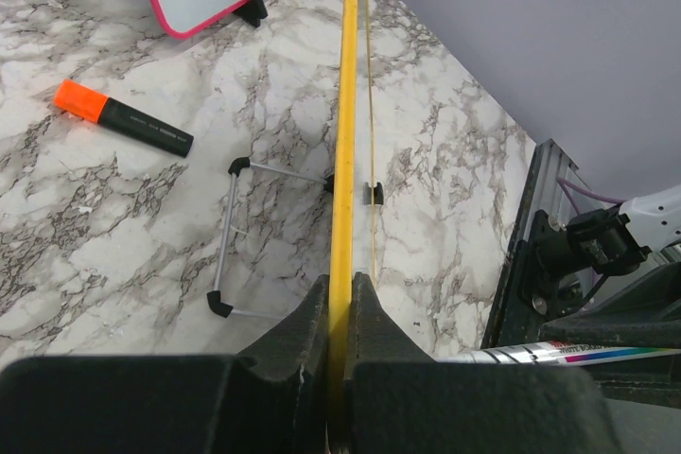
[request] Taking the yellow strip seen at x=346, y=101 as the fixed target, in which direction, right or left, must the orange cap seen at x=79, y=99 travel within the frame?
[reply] right
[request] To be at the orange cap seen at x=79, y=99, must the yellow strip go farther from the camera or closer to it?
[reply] farther
